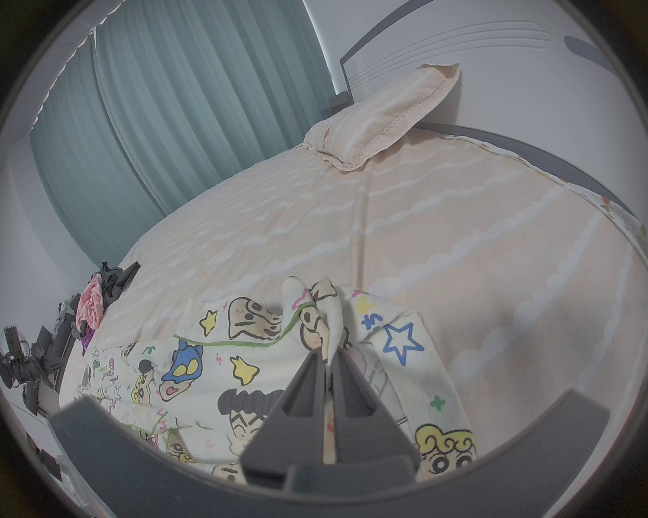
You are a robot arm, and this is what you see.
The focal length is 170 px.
- So is the point at column 293, row 322 further from the camera than 20 centimetres, would you say?
- No.
- Need to know if the point at column 210, row 196 is further from the camera than the point at column 460, row 206.
- Yes.
- How far is the point at column 217, row 113 from where the picture was taken? A rough figure will do. Say it as you would aloud.
- Ninety-three centimetres.
- Which one is more distant from the lens: the point at column 197, row 380 or the point at column 359, row 176?
- The point at column 359, row 176.
- How far into the scene is the point at column 402, row 214, counting from the camera? A rough figure will do. Say it as you would aloud.
- Nineteen centimetres.
- Q: distance between the point at column 217, row 113 and the point at column 359, row 176? A rough figure will do. Say it as you would aloud.
- One hundred forty-one centimetres.
- If you stretched a string from the point at column 197, row 380 straight to the point at column 402, row 214, how long would it be? A rough figure will do. Say it as you would aloud.
- Twenty-five centimetres.
